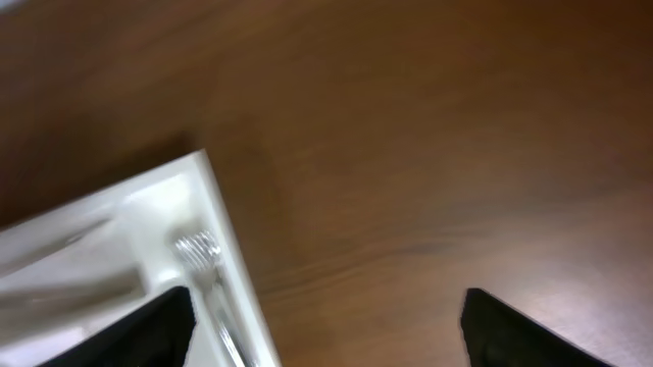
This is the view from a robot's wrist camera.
I need to know if the surface at column 151, row 242 is closer than 70 cm to the camera. True or false? true
How far would I have to move to get from the surface at column 388, row 228 to the surface at column 451, row 156 in a straight line? approximately 9 cm
distance camera the surface at column 201, row 217 approximately 34 cm
How distant is the surface at column 163, row 47 from the surface at column 110, row 101? approximately 9 cm
